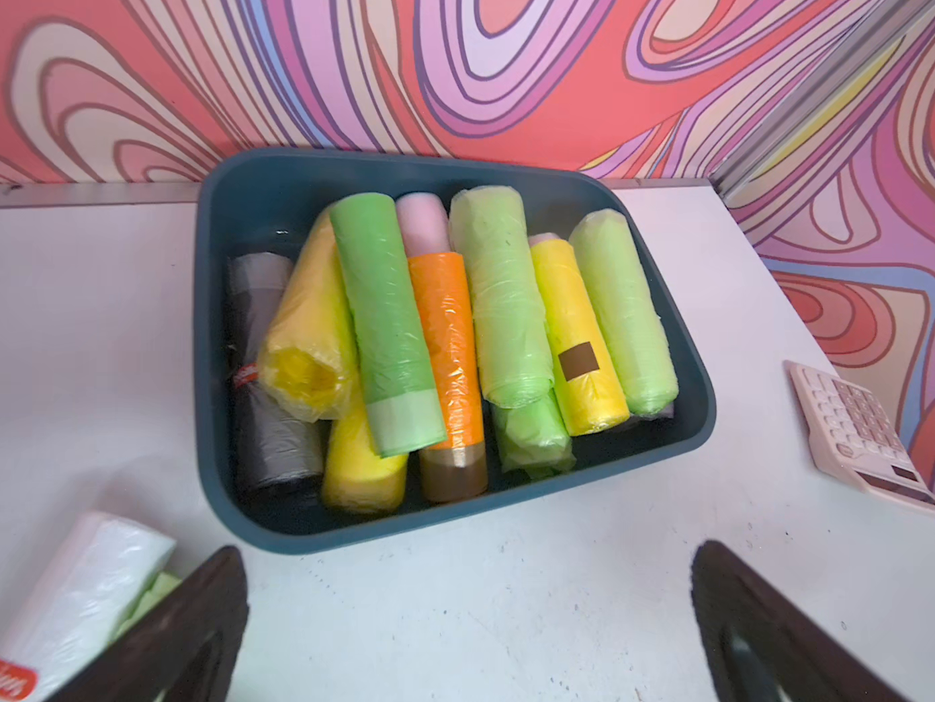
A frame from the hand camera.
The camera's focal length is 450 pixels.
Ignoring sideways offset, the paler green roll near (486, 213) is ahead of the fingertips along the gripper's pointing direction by 26 centimeters.
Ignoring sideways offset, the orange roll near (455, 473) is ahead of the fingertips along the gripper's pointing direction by 15 centimeters.
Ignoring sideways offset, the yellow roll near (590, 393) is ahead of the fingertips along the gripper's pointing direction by 18 centimeters.
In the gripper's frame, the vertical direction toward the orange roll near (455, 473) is down.
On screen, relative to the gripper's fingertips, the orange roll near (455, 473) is higher.
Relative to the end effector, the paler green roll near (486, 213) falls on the right.
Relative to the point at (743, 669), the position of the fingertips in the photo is higher.
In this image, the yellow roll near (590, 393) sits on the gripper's right.
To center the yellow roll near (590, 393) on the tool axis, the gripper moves 8 centimeters right and 9 centimeters down.
